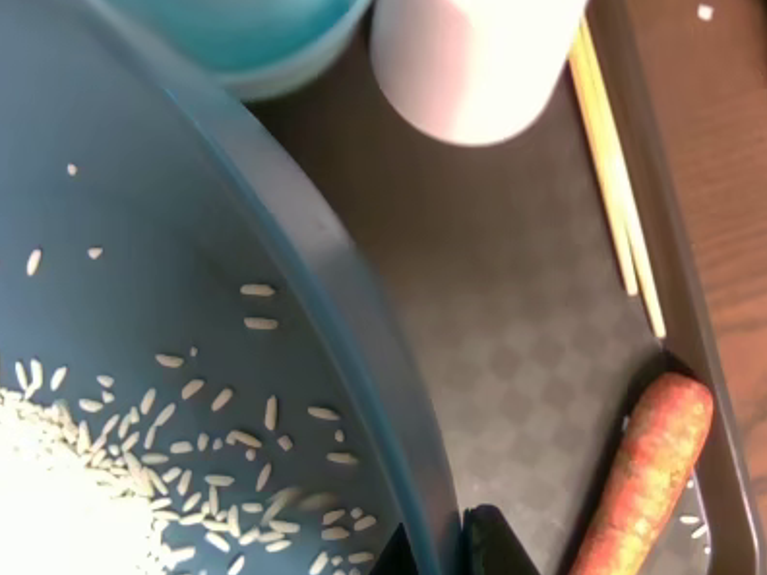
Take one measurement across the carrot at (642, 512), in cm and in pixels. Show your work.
True size ≈ 2.3 cm
Endpoints: (603, 496), (666, 522)
Size in the image = √((666 - 603)² + (522 - 496)²) = 68 px
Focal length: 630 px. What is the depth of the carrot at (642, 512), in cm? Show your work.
Distance = focal length · true size / size in the image = 630 · 2.3 / 68 = 21.3 cm
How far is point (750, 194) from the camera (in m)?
0.262
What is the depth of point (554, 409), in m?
0.247
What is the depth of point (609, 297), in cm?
25.1
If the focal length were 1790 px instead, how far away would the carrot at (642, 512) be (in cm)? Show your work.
Distance = focal length · true size / size in the image = 1790 · 2.3 / 68 = 60.5 cm
